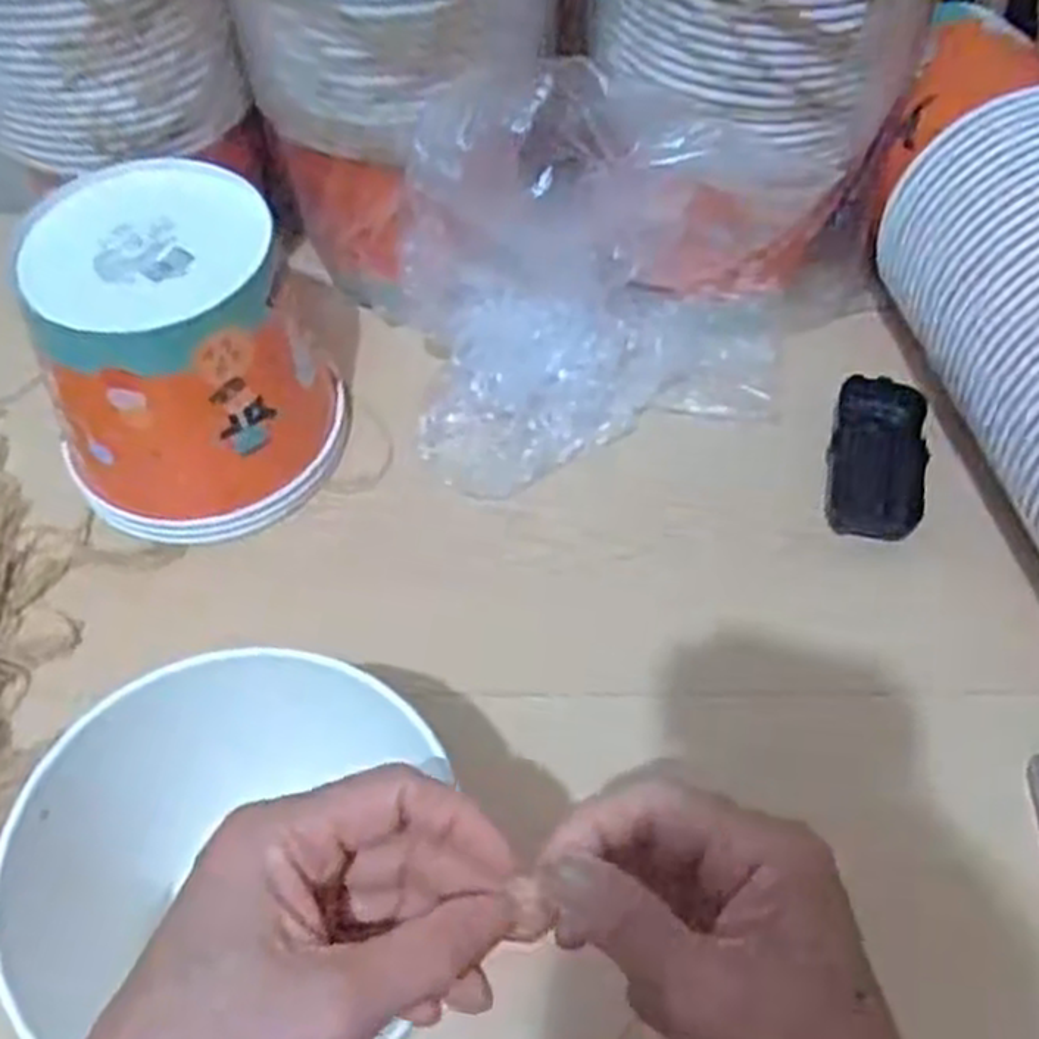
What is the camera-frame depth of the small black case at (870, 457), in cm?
61.8
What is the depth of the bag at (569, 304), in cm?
58.3
